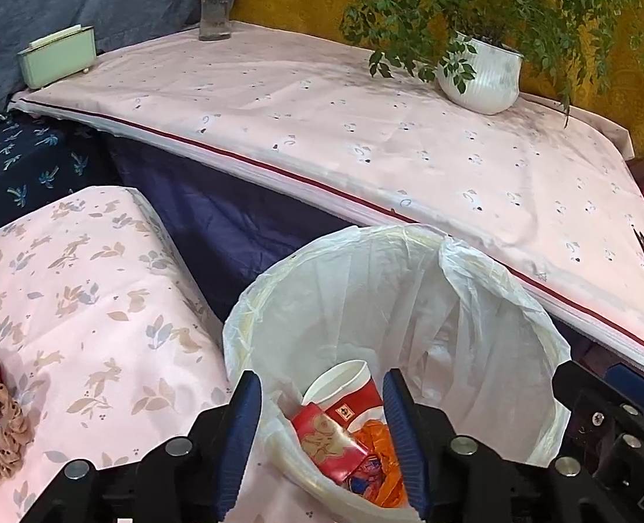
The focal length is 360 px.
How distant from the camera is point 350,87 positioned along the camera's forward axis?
56.8 centimetres

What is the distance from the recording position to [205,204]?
0.691m

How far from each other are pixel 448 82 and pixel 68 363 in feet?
2.239

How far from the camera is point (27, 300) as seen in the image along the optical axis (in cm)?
24.1

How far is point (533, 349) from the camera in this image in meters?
0.263

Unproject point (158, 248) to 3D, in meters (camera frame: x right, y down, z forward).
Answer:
(-0.156, -0.014, 0.317)

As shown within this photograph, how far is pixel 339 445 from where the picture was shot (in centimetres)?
35.9

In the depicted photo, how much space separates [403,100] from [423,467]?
593 mm

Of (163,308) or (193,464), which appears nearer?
(193,464)

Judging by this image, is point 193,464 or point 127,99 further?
point 127,99

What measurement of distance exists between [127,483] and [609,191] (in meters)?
0.701

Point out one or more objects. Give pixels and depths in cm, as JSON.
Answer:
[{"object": "round bin", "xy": [546, 347], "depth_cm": 24.7}, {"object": "pink floral tabletop", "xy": [87, 301], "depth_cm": 24.8}]

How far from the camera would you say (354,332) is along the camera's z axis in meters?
0.399

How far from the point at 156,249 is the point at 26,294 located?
0.140 m

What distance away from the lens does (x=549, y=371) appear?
0.767 feet

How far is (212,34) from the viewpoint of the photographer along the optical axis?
2.829 ft

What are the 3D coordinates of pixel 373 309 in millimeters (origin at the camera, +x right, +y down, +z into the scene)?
(55, 51, 378)

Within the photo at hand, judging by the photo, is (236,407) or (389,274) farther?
(389,274)
